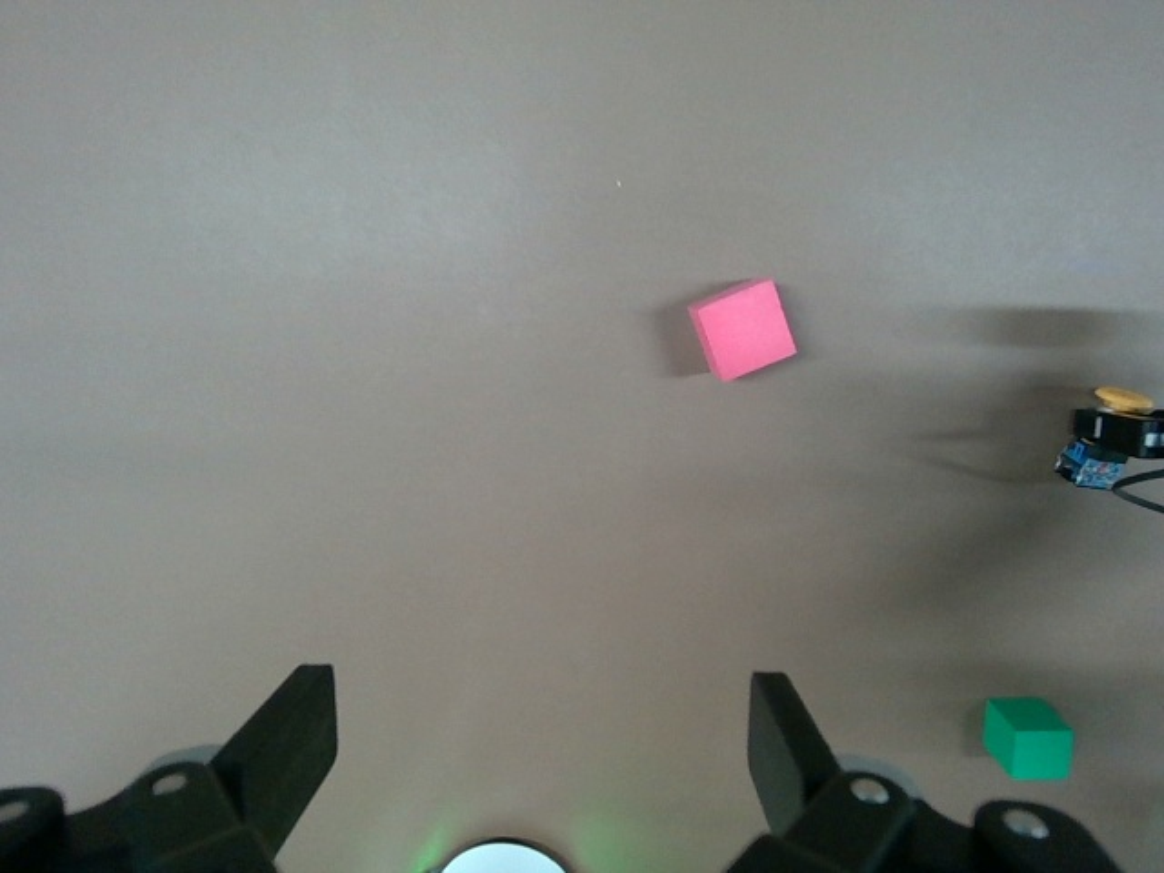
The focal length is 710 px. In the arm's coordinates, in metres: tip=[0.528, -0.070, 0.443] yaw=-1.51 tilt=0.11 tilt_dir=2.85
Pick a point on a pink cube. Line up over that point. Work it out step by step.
Pink cube: pixel (741, 326)
Spot straight below the gripper: (595, 416)
Offset right in the picture: about 0.113 m
Offset up in the picture: about 0.075 m
Picture right, in the arm's axes = (cos(yaw), sin(yaw)) = (cos(-1.51), sin(-1.51)) = (0.061, -0.998)
Picture up, in the arm's axes = (-sin(yaw), cos(yaw)) = (0.998, 0.061)
Move = offset right * picture right + offset up * picture up = 0.113 * (0.061, -0.998) + 0.075 * (0.998, 0.061) = (0.082, -0.108) m
Target = tip + move = (0.528, -0.070) + (0.082, -0.108) = (0.610, -0.178) m
Distance to move = sqrt(0.082^2 + (-0.108)^2) = 0.136 m
Lined up before moving (within 0.02 m)? 0.136 >= 0.02, so no
